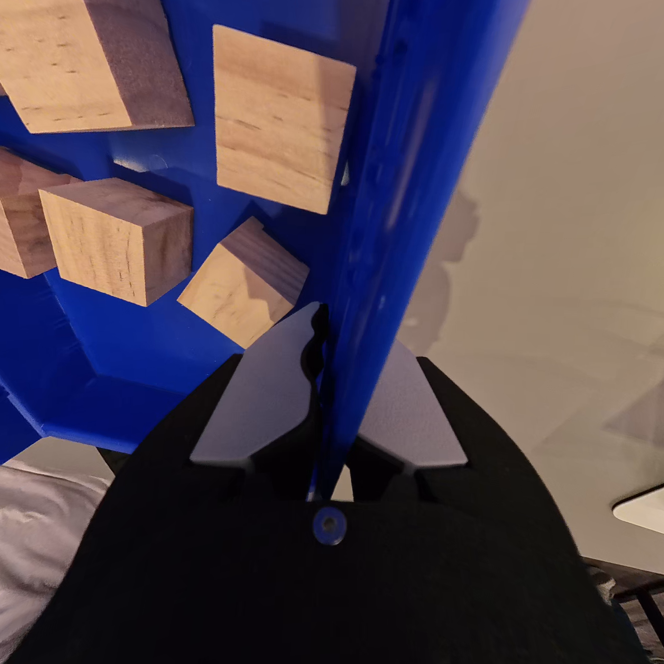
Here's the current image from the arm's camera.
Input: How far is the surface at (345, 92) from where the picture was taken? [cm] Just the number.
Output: 7.9
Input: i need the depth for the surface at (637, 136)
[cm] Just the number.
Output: 10.2
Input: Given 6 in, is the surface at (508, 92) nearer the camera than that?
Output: yes
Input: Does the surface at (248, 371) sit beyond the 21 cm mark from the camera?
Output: no
